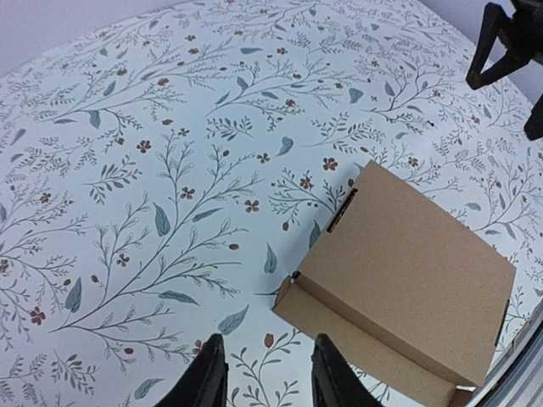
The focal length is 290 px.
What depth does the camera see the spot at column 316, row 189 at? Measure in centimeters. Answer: Its depth is about 27.8 cm.
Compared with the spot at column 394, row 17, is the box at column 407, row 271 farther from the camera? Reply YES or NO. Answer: NO
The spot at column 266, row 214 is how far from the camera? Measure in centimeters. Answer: That's 26.2 cm.
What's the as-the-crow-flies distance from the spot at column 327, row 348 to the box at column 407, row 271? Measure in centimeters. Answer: approx 16.2 cm
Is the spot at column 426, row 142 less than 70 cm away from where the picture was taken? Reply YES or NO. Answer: YES
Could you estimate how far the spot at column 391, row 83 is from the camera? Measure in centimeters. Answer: 36.8 cm from the camera.
